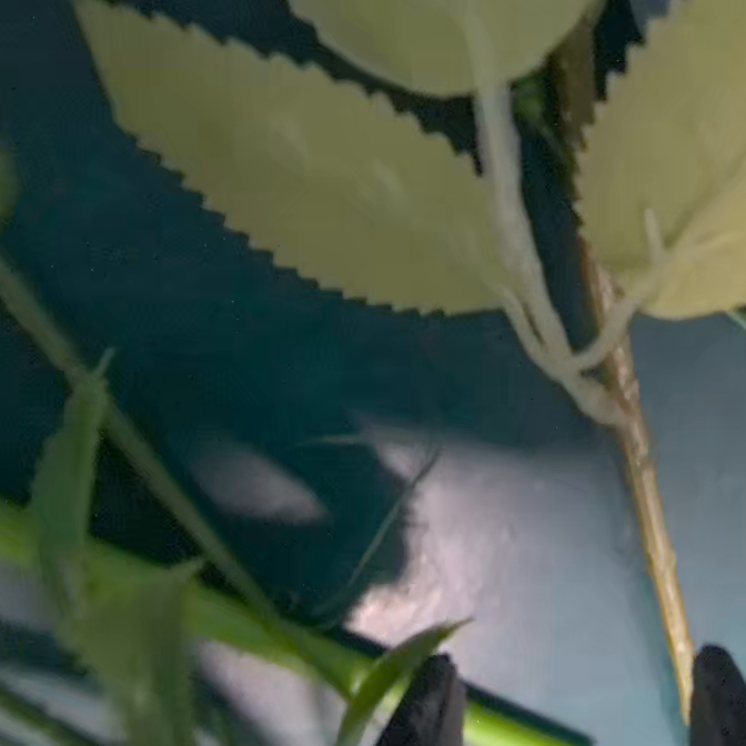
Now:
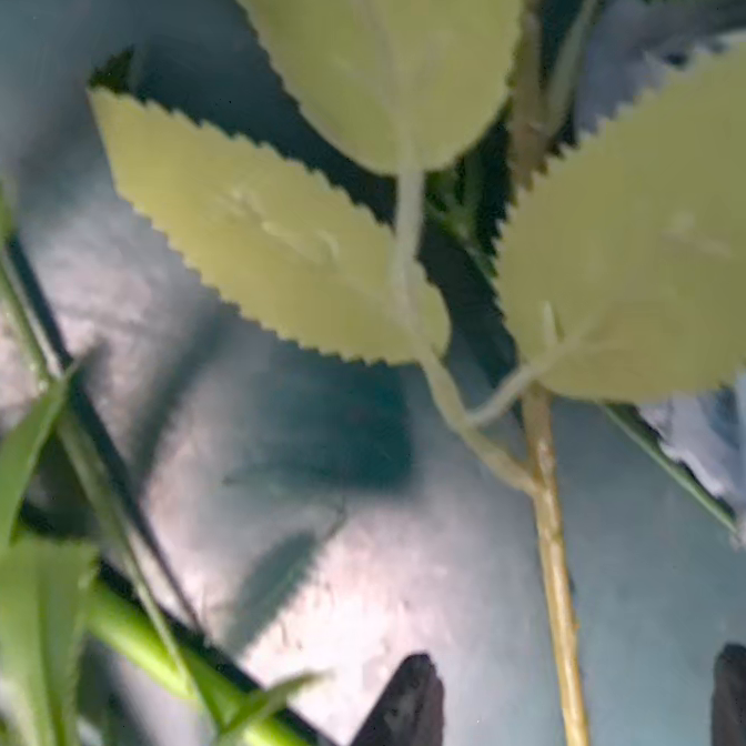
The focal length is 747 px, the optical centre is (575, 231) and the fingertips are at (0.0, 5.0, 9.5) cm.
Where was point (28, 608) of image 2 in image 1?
[131, 647]
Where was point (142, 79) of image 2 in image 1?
out of view
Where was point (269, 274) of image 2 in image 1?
[325, 228]
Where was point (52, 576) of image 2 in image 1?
[154, 611]
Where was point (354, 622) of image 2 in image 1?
[459, 557]
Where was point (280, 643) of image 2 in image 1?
[387, 595]
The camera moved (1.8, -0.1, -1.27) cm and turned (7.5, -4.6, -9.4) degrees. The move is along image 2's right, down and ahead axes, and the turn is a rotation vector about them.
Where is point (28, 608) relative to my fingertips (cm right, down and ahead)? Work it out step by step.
Match in image 1: (131, 647)
Lens distortion: small, but non-square pixels can throw off triangulation
Estimated depth ≈ 8.7 cm
Right of the camera ≈ -6.4 cm
Down from the camera ≈ 4.1 cm
From the fingertips = (right, down, depth) - fingertips = (-6.4, 4.1, 8.7) - (0.0, 5.0, 9.5) = (-6.4, -0.9, -0.8) cm
Between the fingers? no
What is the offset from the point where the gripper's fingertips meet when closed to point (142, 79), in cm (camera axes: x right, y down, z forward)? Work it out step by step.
Match in image 1: out of view, so can't triangulate
Estimated depth ≈ 9.1 cm
Right of the camera = (x - centre x) × depth / focal length = (142 - 575) × 9.1 / 747 = -5.3 cm
Down from the camera = (y - centre y) × depth / focal length = (79 - 231) × 9.1 / 747 = -1.9 cm
From the fingertips = (right, down, depth) - fingertips = (-5.3, -1.9, 9.1) - (0.0, 5.0, 9.5) = (-5.3, -6.9, -0.4) cm
Between the fingers? no
